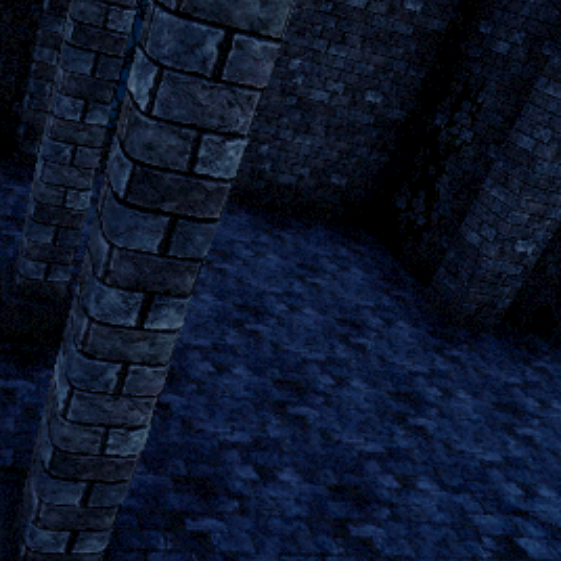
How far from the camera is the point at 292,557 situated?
18.1 ft

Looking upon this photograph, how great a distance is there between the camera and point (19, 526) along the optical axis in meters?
3.90

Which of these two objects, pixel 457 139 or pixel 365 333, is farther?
pixel 457 139

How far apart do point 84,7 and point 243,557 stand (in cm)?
450

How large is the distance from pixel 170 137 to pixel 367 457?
507cm

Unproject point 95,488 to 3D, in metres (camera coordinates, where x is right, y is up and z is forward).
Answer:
(-1.03, -1.14, 3.60)

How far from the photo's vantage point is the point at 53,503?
357cm

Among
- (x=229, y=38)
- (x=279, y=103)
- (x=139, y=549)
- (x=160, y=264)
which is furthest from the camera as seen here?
(x=279, y=103)

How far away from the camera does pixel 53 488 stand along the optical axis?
11.5 ft

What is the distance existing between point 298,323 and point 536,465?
3038 millimetres

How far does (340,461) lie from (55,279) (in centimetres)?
328

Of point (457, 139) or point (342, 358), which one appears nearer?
point (342, 358)

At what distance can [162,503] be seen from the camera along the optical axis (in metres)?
5.41

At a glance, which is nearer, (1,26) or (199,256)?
(199,256)

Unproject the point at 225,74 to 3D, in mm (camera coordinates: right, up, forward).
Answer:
(-234, 827, 2654)

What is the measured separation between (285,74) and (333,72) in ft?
2.76

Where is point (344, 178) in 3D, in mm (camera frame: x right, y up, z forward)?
(1055, 1865, 12561)

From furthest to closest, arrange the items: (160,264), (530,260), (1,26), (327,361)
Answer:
1. (530,260)
2. (1,26)
3. (327,361)
4. (160,264)

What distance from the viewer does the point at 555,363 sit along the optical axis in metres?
10.8

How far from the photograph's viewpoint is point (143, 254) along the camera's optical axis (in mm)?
2949

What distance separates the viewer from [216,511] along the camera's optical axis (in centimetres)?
558

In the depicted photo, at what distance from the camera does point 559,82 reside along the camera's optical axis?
9.46 m

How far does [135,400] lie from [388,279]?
839 cm
